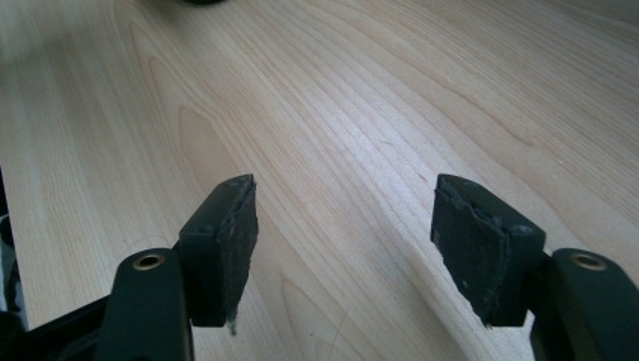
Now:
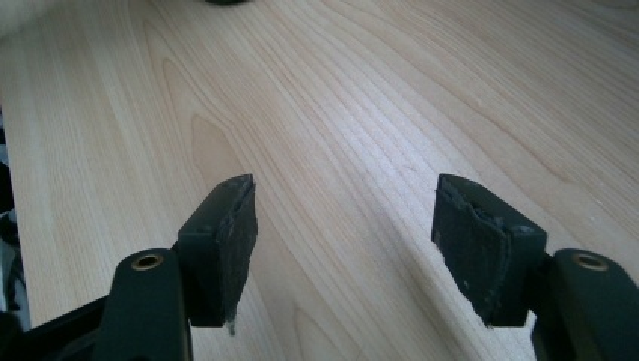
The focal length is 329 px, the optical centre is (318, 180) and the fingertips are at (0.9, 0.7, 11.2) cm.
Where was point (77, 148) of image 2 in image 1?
[67, 144]
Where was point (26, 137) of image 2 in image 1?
[16, 138]
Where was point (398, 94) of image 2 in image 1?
[373, 75]
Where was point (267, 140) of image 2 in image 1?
[251, 126]
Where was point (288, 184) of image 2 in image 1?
[276, 169]
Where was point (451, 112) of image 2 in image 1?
[423, 90]
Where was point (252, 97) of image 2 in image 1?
[235, 87]
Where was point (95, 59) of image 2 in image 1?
[83, 61]
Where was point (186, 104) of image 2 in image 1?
[172, 97]
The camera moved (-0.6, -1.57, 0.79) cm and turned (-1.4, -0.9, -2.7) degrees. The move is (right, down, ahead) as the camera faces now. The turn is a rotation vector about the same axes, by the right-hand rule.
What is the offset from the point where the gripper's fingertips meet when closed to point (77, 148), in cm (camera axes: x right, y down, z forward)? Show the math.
In image 1: (67, 144)
Lens distortion: small
Corrected for the turn = (67, 144) rotated by (1.4, 0.9, 2.7) degrees = (76, 125)
Disparity in y = 125 - 148 = -23 px
Pixels from centre = 125 - 180 = -55 px
Depth = (focal length * move down - pixels from centre * move ahead) / disparity = (329 * (-1.57) - (-55) * 0.79) / (-23) = (-516.53 - (-43.45)) / (-23) = -473.08 / (-23) = 20.6 cm
Right of the camera ~ -15.3 cm
Down from the camera ~ -2.0 cm
Offset = (right, down, depth) - fingertips = (-15.3, -2.0, 20.6) - (0.9, 0.7, 11.2) = (-16.2, -2.7, 9.4) cm
Would the fingertips close on that exact spot? no
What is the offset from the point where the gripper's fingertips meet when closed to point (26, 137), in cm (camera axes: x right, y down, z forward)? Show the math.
In image 1: (16, 138)
Lens distortion: small
Corrected for the turn = (16, 138) rotated by (1.4, 0.9, 2.7) degrees = (27, 117)
Disparity in y = 117 - 137 = -20 px
Pixels from centre = 117 - 180 = -63 px
Depth = (focal length * move down - pixels from centre * move ahead) / disparity = (329 * (-1.57) - (-63) * 0.79) / (-20) = (-516.53 - (-49.77)) / (-20) = -466.76 / (-20) = 23.3 cm
Right of the camera ~ -20.9 cm
Down from the camera ~ -3.1 cm
Offset = (right, down, depth) - fingertips = (-20.9, -3.1, 23.3) - (0.9, 0.7, 11.2) = (-21.8, -3.8, 12.1) cm
Would the fingertips close on that exact spot? no
